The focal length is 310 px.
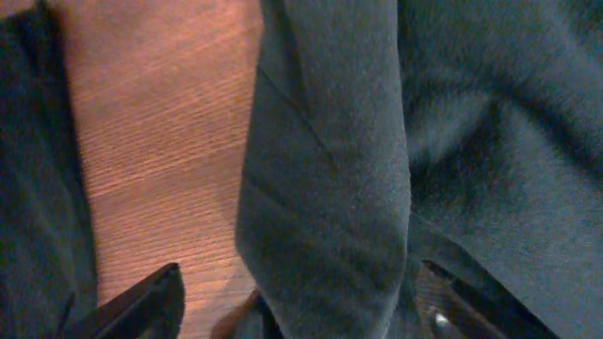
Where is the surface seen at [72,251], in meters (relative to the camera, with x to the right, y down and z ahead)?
(-0.145, 0.051, 0.190)

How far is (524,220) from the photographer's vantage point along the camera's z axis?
0.126 metres

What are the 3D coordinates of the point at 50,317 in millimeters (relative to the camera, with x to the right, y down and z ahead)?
(-167, 98, 201)

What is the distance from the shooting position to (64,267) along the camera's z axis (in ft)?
0.633

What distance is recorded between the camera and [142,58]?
0.535 ft

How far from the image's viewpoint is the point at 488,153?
0.418 feet

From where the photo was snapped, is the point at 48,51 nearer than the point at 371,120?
No

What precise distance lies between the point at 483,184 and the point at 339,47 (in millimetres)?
84

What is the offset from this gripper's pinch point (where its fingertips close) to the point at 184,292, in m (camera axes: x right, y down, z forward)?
(-0.037, 0.006, 0.002)

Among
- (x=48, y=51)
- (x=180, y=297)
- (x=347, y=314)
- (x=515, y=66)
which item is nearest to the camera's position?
(x=180, y=297)

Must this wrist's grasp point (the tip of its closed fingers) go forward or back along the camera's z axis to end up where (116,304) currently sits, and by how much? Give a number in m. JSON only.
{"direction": "back", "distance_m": 0.028}

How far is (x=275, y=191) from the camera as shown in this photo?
0.151 m

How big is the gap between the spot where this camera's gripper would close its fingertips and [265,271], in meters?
0.064

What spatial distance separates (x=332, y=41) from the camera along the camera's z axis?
5.03 inches

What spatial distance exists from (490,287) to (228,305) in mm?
134

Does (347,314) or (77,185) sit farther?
(77,185)

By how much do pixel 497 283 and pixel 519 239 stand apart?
0.92 inches

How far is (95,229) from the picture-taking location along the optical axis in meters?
0.190

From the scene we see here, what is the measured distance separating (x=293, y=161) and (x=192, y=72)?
0.232 ft

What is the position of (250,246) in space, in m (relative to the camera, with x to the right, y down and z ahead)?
(-0.027, 0.039, 0.159)

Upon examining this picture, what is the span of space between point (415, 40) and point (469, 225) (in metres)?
0.083

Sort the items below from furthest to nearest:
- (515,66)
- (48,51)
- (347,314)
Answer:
(48,51)
(347,314)
(515,66)

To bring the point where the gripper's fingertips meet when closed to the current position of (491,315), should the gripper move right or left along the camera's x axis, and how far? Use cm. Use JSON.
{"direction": "right", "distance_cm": 3.9}

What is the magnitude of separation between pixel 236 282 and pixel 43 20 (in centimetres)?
18.4

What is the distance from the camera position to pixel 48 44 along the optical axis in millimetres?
173

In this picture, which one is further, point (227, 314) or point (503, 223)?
point (227, 314)

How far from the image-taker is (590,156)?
11.8 cm
